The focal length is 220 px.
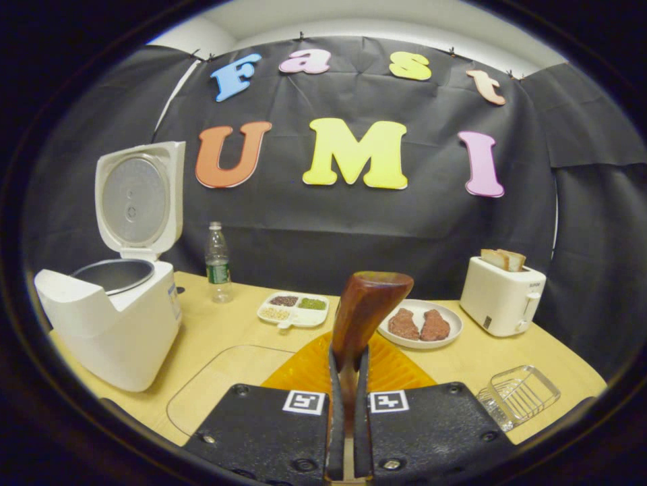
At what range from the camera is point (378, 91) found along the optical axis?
2.124 feet

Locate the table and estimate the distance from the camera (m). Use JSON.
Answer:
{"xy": [226, 330], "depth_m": 0.383}

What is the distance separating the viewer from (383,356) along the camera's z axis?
0.099 meters

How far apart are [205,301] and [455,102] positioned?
122.2 centimetres

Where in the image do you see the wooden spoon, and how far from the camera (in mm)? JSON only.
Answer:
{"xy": [362, 312], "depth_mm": 90}

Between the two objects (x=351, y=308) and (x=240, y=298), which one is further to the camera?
(x=240, y=298)

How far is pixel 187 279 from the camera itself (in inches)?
25.31

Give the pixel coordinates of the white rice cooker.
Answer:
(112, 317)

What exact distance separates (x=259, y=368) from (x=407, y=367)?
0.289 metres

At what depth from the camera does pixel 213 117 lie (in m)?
0.703

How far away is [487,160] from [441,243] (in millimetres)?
428

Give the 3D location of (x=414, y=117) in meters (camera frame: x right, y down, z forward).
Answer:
(0.335, -0.552, 0.643)

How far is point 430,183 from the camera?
2.155 ft

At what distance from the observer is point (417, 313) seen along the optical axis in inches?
18.61

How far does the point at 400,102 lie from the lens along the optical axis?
643 mm

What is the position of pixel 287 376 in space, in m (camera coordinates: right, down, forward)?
(-0.019, 0.072, 0.084)

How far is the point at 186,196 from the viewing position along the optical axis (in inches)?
29.12

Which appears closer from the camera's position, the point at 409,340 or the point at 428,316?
the point at 409,340

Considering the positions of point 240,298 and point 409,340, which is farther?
point 240,298

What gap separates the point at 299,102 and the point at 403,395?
0.940 meters
